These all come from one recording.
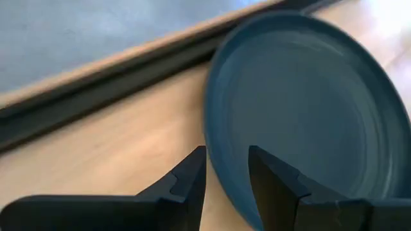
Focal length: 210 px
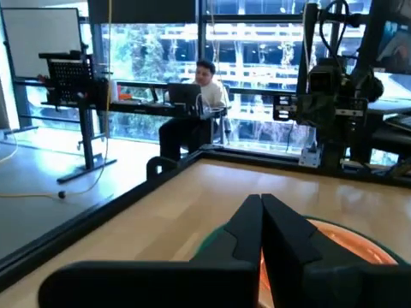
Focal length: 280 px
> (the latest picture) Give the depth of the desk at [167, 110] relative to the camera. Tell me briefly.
Looks like 2.166 metres.
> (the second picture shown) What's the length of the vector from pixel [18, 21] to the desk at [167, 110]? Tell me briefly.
Close to 2.994 metres.
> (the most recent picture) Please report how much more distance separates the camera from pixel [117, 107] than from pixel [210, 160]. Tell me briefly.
by 1.502 metres
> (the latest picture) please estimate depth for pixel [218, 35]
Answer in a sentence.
That's 3.198 metres.
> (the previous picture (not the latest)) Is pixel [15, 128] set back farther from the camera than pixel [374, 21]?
no
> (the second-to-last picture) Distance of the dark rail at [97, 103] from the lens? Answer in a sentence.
That's 0.131 metres.
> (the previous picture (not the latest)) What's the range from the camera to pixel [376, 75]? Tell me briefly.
0.215 metres.
